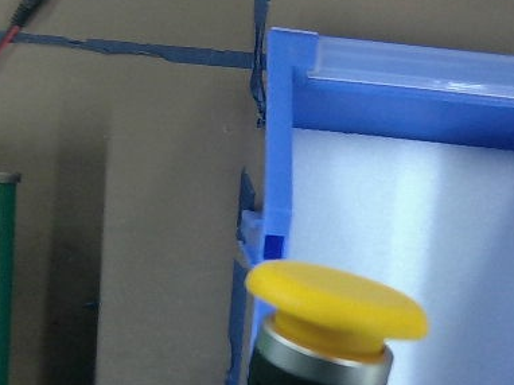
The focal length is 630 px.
how long is the thing, the yellow button at column 338, row 314 Answer: 1.6 inches
How far does the camera sit from the yellow button at column 338, row 314? Answer: 5.4 inches
